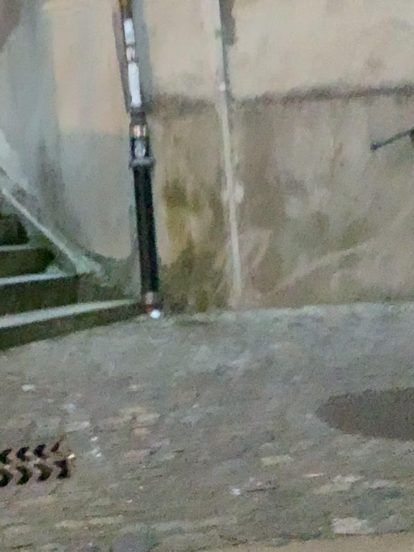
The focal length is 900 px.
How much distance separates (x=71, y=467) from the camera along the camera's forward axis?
2465mm

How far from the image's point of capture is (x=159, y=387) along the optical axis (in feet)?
10.9

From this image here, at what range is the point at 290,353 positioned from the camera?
377cm

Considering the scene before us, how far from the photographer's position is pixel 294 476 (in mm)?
2230

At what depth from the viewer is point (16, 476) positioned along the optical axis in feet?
7.94

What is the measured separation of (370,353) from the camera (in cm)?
365

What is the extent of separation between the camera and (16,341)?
4.37 meters

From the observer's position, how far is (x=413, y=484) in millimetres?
2107
